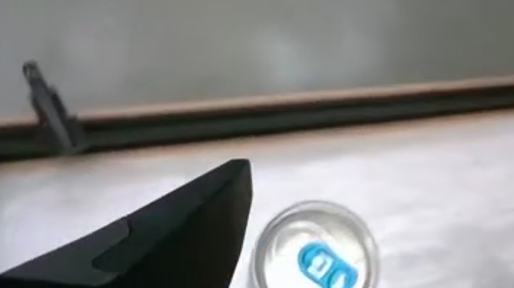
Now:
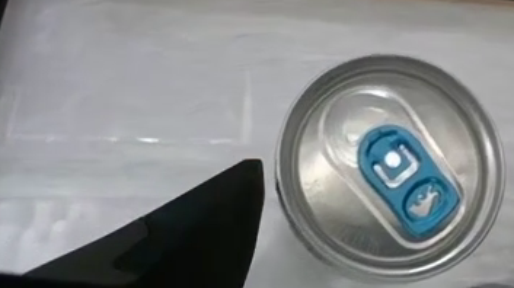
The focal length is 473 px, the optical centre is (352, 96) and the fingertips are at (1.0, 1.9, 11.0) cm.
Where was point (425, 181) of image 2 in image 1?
[338, 269]
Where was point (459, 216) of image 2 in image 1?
[360, 286]
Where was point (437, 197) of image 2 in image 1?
[346, 277]
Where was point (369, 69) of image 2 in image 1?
[295, 212]
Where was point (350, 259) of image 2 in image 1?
out of view
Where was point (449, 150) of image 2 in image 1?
[349, 250]
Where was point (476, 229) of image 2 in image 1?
out of view
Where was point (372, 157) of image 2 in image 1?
[306, 261]
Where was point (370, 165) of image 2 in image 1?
[306, 266]
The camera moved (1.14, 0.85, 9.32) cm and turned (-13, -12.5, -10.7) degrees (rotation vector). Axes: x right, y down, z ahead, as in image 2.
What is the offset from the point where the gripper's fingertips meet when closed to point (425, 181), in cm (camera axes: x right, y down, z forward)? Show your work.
In image 1: (338, 269)
Lens distortion: small, but the point shifts too little to triangulate reliably
Depth by eye ≈ 10.3 cm
Right of the camera = (x − centre x) × depth ÷ focal length = (425 − 352) × 10.3 ÷ 473 = 1.6 cm
Down from the camera = (y − centre y) × depth ÷ focal length = (181 − 96) × 10.3 ÷ 473 = 1.9 cm
From the fingertips = (right, down, depth) − fingertips = (1.6, 1.9, 10.3) − (1.0, 1.9, 11.0) = (0.6, 0.0, -0.7) cm
Would closing now pinch that exact spot? yes
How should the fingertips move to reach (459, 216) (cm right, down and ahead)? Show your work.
In image 1: (360, 286)
Lens distortion: small
Without the rotation = (360, 286) rotated by (13, 12.5, 10.7) degrees = (437, 180)
Parallax in y = 180 − 216 = -36 px
Pixels from centre = 180 − 96 = 84 px
Depth = (focal length × move down − pixels from centre × move ahead) ÷ parallax = (473 × 0.85 − 84 × 9.32) ÷ (-36) = (402.05 − 782.88) ÷ (-36) = -380.83 ÷ (-36) = 10.6 cm
Right of the camera = (x − centre x) × depth ÷ focal length = (459 − 352) × 10.6 ÷ 473 = 2.4 cm
Down from the camera = (y − centre y) × depth ÷ focal length = (216 − 96) × 10.6 ÷ 473 = 2.7 cm
From the fingertips = (right, down, depth) − fingertips = (2.4, 2.7, 10.6) − (1.0, 1.9, 11.0) = (1.4, 0.8, -0.4) cm
Would closing now pinch that exact spot? yes
